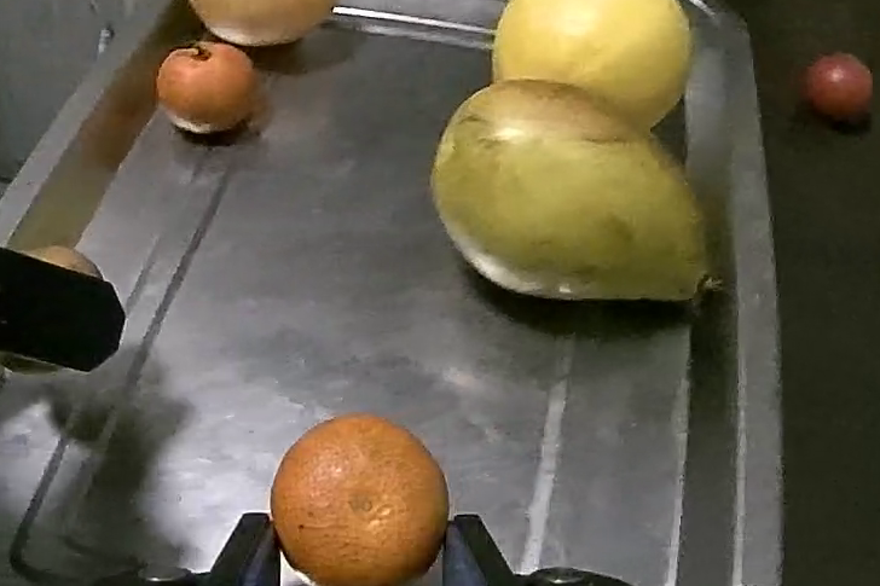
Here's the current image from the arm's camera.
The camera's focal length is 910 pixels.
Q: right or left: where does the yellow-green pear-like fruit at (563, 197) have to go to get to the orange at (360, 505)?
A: Left
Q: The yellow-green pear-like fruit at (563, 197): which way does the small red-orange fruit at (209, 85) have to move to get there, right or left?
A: Right
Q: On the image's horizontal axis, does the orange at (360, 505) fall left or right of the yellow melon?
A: Left
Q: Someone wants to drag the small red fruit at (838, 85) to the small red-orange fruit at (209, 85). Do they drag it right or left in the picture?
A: Left
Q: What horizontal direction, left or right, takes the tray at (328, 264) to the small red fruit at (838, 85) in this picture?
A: Right
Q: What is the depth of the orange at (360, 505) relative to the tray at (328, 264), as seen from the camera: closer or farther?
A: Closer
